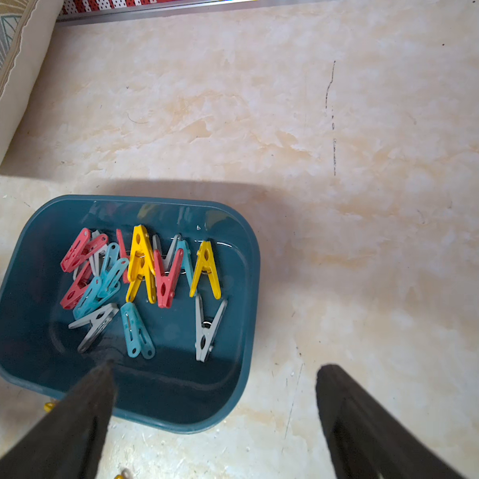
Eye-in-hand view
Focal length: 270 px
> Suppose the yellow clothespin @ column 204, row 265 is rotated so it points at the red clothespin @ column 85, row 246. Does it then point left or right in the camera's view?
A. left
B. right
A
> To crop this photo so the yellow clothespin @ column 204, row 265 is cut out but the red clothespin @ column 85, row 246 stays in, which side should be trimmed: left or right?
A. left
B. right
B
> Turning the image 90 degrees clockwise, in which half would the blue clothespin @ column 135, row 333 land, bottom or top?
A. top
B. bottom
A
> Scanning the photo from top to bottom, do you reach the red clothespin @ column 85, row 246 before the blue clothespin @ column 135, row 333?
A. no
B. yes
B
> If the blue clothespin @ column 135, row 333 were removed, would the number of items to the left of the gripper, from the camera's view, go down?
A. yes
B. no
A
